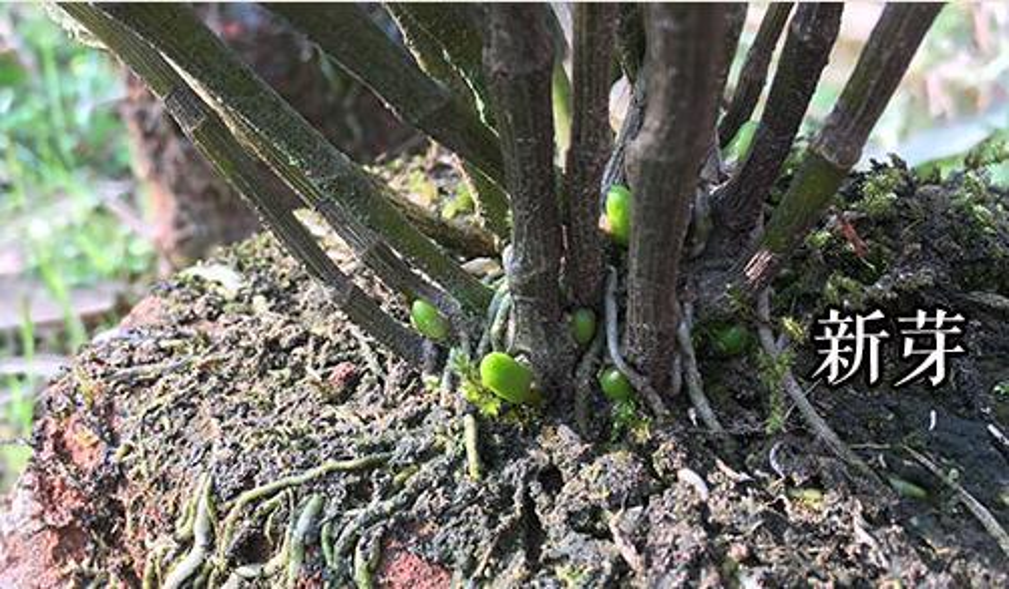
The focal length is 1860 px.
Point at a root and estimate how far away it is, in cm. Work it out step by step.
Location: (802, 399)
Edges: (756, 302), (877, 483)
Apparent size = sqrt((877 - 756)^2 + (483 - 302)^2) = 218 px
Physical size: about 5.5 cm
Depth = focal length * physical size / apparent size = 1860 * 5.5 / 218 = 46.9 cm
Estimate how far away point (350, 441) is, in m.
0.493
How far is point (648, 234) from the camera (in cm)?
42.6
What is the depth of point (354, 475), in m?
0.485
